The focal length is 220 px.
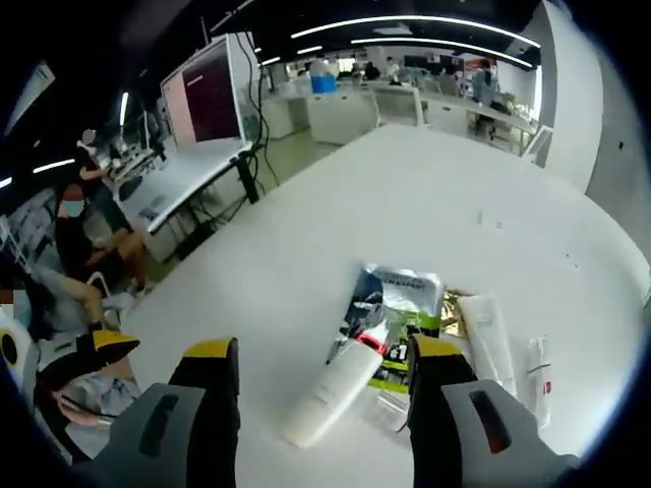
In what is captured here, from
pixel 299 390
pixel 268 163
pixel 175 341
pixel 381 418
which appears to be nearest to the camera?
pixel 381 418

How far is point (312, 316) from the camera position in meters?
0.26

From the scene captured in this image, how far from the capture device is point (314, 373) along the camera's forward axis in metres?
0.20

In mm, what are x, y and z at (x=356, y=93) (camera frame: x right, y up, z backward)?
(386, 1694, -1948)

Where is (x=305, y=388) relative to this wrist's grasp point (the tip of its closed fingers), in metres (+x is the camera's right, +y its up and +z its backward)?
(-0.029, -0.099, -0.066)

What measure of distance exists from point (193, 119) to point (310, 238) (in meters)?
0.42

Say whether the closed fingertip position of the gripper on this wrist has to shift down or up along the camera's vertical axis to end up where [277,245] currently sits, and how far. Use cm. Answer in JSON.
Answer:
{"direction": "up", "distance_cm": 5.4}

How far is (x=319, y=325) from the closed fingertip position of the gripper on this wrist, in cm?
12.8

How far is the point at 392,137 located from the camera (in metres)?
0.69

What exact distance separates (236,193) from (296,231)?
173.5 cm

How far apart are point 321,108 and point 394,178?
2409 mm

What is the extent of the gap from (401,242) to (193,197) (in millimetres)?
352

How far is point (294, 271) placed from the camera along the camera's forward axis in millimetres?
314

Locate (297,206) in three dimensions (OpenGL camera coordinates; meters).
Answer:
(-0.050, 0.077, -0.432)

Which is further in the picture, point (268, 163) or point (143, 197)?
point (268, 163)

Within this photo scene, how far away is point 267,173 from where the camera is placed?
2.32m

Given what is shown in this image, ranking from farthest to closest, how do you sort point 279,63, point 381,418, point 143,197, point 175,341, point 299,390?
point 279,63
point 143,197
point 175,341
point 299,390
point 381,418

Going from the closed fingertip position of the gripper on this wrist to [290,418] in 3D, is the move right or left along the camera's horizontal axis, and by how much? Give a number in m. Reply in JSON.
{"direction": "left", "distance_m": 0.040}

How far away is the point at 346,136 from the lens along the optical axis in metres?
2.39

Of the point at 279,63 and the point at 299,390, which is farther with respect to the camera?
the point at 279,63

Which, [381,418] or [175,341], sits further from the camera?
[175,341]

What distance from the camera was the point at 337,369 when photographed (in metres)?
0.17

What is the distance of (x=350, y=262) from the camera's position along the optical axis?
310 millimetres

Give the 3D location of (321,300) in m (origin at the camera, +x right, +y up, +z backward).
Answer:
(0.000, -0.072, -0.272)

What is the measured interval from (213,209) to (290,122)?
7.277 feet

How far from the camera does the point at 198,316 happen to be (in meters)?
0.28

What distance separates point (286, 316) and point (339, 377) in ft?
0.38
